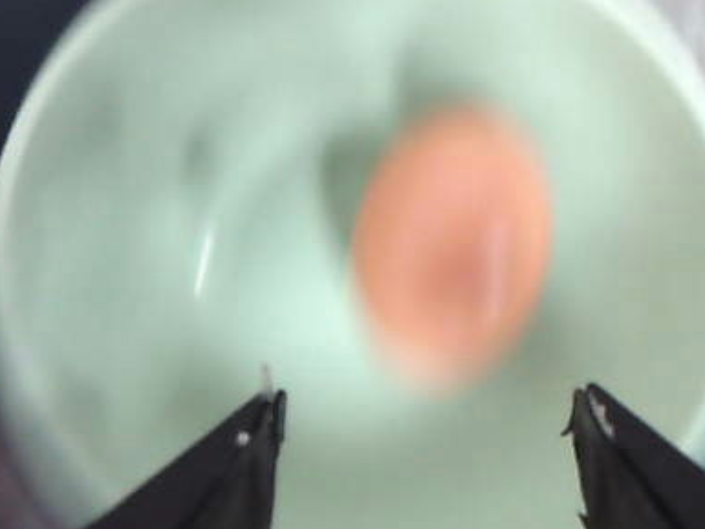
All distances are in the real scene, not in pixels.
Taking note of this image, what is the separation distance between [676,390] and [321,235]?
9.1cm

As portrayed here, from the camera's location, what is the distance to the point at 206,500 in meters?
0.096

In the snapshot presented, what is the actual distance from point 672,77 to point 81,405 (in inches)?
4.94

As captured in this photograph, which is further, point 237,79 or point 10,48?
point 10,48

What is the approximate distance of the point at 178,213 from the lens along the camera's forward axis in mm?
189

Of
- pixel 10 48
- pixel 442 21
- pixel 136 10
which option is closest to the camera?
pixel 136 10

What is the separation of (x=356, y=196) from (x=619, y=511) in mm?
118

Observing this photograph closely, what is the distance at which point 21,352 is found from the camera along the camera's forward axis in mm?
150

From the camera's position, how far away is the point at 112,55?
15.5cm

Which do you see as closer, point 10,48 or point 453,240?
point 453,240

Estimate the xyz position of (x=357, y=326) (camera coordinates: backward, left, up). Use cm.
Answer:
(-20.7, -0.1, -1.5)

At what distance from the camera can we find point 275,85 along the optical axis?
188mm

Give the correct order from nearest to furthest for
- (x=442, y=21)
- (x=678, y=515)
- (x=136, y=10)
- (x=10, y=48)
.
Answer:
(x=678, y=515) < (x=136, y=10) < (x=442, y=21) < (x=10, y=48)

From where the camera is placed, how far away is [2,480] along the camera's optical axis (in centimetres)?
19.5

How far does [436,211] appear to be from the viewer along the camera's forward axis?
17.8cm

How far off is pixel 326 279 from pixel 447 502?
0.201ft

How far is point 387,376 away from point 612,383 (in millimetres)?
57

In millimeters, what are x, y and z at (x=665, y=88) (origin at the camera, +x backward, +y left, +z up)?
(-157, -61, 34)

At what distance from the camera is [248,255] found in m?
0.204

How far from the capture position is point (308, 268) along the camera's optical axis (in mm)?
207

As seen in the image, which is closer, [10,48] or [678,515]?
[678,515]

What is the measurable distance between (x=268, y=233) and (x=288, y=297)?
16 mm

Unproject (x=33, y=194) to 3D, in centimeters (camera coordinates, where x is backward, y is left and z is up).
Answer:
(-15.5, 5.6, 1.3)
